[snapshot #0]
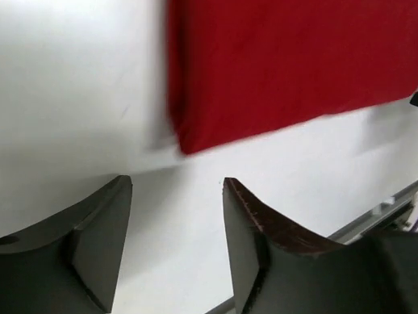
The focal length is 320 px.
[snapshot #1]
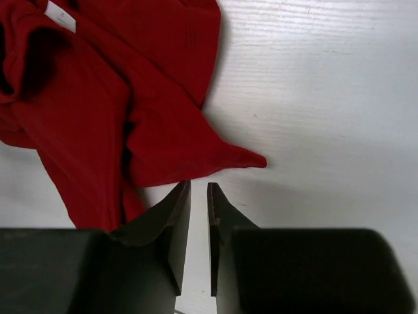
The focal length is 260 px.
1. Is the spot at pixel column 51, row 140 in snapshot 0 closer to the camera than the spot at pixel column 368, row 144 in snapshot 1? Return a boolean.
true
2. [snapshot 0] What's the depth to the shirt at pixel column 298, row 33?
17 centimetres
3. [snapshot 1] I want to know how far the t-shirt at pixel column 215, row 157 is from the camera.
19 centimetres
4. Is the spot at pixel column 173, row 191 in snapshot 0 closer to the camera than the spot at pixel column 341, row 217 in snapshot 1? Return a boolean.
true
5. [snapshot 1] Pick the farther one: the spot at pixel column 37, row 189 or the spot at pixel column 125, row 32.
the spot at pixel column 37, row 189
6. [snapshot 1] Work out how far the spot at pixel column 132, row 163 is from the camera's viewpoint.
23 centimetres
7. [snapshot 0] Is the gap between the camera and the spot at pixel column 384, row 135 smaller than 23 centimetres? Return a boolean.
false
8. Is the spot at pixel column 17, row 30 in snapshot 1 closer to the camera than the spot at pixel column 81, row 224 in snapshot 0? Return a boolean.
false
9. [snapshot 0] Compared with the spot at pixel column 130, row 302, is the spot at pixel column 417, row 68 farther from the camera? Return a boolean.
true
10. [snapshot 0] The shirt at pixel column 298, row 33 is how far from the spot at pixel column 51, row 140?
14 centimetres
